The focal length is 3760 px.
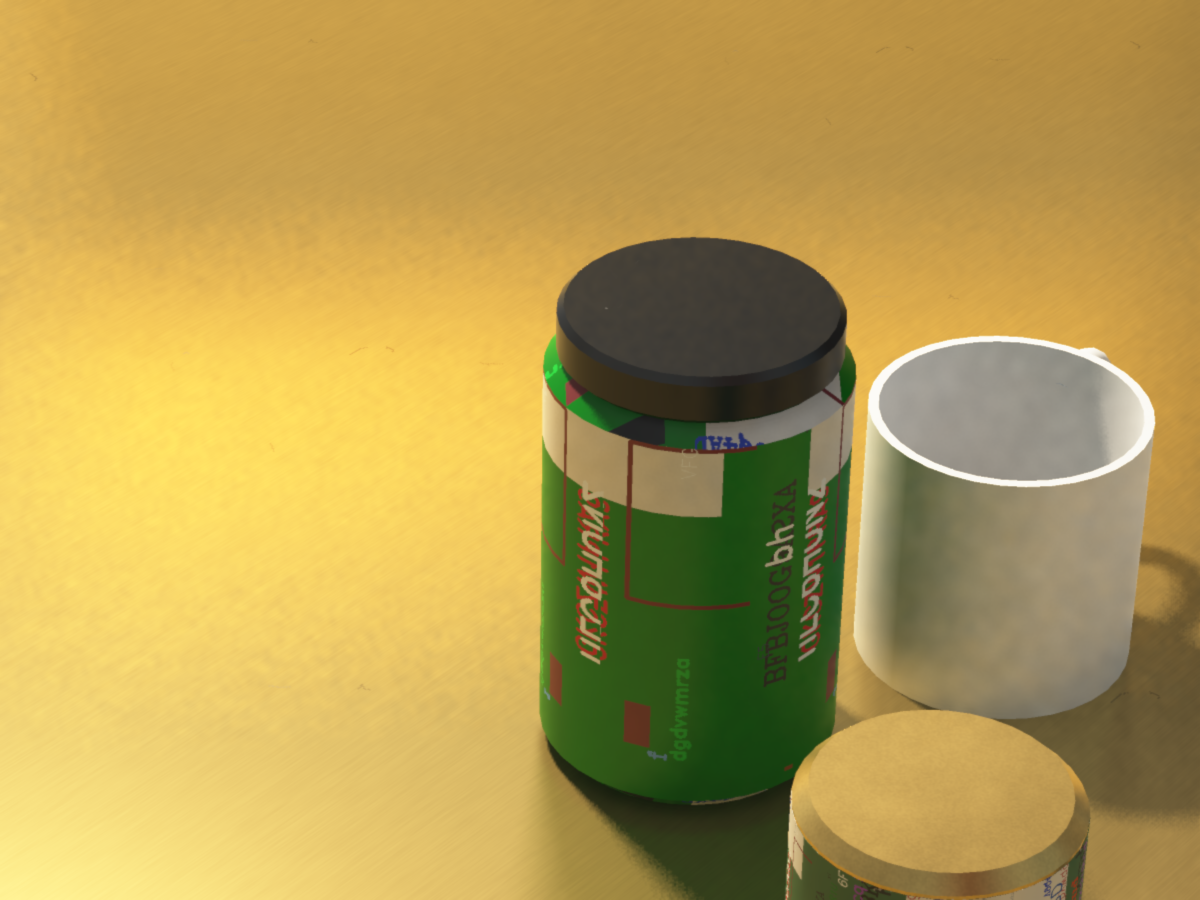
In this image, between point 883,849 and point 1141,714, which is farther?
point 1141,714

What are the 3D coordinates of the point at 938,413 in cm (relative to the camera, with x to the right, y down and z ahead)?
(10.6, -1.1, 117.3)

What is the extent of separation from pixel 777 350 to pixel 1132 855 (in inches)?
7.30

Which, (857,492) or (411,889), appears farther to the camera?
(857,492)

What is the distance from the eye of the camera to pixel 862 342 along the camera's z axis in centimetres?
132.7

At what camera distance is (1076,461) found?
1.176 m

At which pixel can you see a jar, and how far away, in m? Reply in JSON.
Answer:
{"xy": [694, 518], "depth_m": 1.040}

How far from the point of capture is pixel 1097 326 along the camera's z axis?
1339 millimetres

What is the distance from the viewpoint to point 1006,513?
1.099 metres

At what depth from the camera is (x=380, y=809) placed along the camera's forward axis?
1096mm

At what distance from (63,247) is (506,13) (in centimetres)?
25.6

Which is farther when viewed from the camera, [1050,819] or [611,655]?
[611,655]

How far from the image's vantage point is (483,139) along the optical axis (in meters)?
1.452

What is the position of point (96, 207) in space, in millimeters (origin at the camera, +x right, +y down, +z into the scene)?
(-188, -90, 1400)

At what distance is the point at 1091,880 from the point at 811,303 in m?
0.184

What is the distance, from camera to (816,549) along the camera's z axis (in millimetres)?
1064

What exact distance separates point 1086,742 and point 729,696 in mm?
124

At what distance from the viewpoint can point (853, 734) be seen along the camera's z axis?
3.108 feet
